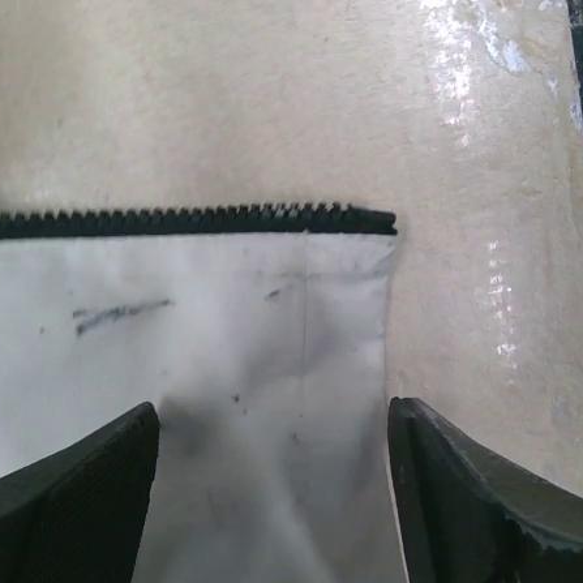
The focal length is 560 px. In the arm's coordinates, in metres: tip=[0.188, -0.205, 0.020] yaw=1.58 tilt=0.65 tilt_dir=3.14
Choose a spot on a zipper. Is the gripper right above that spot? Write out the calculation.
Zipper: at (331, 218)
Where the gripper would land: (283, 395)
Offset right in the picture ≈ 0.013 m
Offset up in the picture ≈ 0.050 m
Picture right, in the arm's axes = (cos(yaw), sin(yaw)) = (cos(1.58), sin(1.58)) = (-0.009, 1.000)
Picture up, in the arm's axes = (-sin(yaw), cos(yaw)) = (-1.000, -0.009)
Move = offset right × picture right + offset up × picture up = 0.013 × (-0.009, 1.000) + 0.050 × (-1.000, -0.009) = (-0.050, 0.013) m
Goal = tip + move = (0.188, -0.205) + (-0.050, 0.013) = (0.138, -0.192) m
Distance to move = √((-0.050)² + 0.013²) = 0.052 m
Lined up (within 0.02 m)? 0.052 ≥ 0.02, so no
